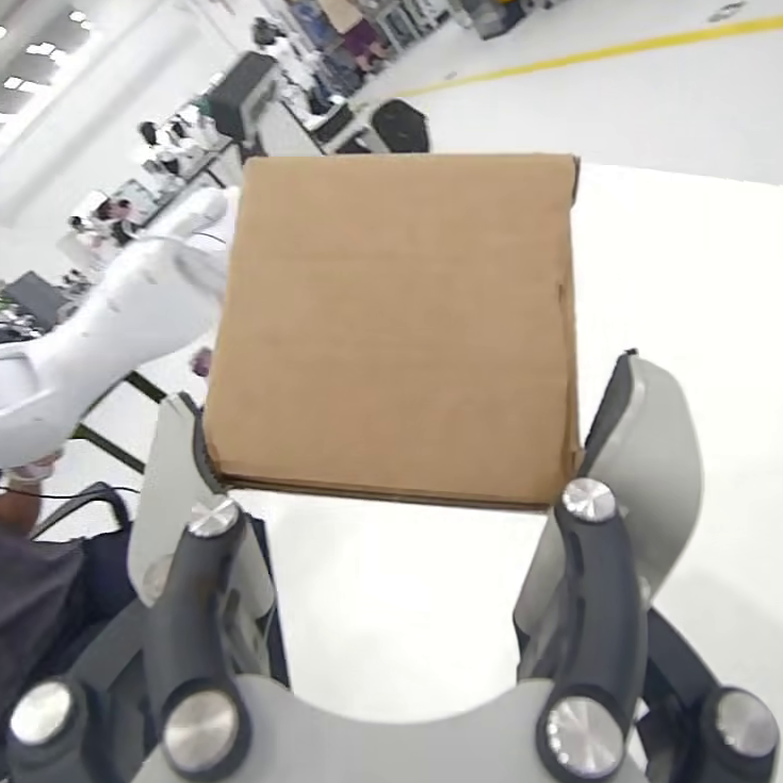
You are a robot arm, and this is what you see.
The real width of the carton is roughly eight centimetres.
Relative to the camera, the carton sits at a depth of eleven centimetres.
